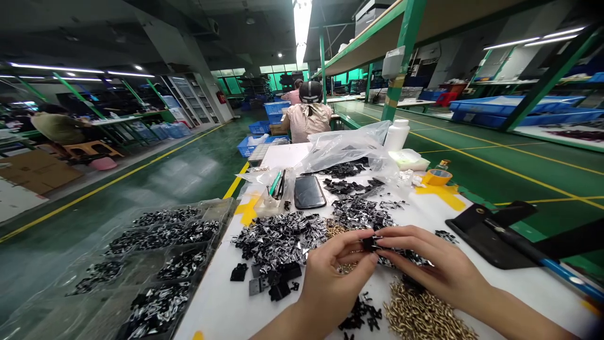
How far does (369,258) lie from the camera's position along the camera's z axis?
0.17 meters

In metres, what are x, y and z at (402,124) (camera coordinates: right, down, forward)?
(0.335, -0.216, 0.534)

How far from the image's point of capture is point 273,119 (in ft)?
9.80

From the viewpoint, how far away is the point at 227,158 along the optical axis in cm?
238.6

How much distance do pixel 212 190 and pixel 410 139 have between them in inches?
79.20

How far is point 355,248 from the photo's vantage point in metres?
0.20

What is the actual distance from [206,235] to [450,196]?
28.12 inches

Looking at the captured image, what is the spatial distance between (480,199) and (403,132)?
33.6 centimetres

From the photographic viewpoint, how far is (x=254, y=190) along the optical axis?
481mm

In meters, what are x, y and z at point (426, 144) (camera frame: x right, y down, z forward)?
(0.604, -0.170, 0.762)

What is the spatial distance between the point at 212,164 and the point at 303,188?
7.813ft

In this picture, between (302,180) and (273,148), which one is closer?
(302,180)

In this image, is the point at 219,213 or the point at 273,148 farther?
the point at 273,148

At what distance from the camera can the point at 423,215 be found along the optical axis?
34.3 cm

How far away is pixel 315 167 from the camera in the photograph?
0.42 m

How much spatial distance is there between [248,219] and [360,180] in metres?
0.36

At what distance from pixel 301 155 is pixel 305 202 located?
33.7 cm

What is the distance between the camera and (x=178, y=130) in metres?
3.71

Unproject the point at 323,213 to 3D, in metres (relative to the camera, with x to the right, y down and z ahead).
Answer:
(0.037, 0.140, 0.363)

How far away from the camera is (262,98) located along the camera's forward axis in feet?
22.10
